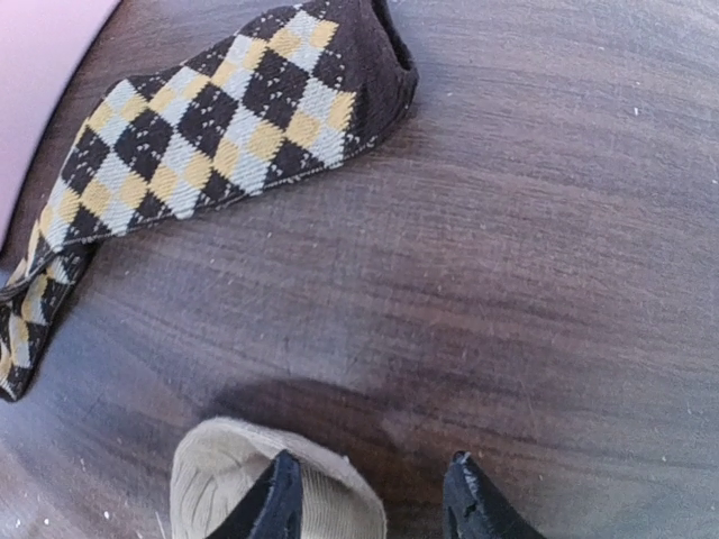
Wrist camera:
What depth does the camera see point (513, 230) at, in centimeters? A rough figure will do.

approx. 11 centimeters

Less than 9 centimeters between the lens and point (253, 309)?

no

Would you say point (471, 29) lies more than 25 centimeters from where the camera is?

no

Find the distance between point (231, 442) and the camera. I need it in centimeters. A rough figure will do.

approx. 11 centimeters

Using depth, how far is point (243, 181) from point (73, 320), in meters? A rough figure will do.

approx. 0.11 meters

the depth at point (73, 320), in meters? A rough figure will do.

approx. 0.14 meters

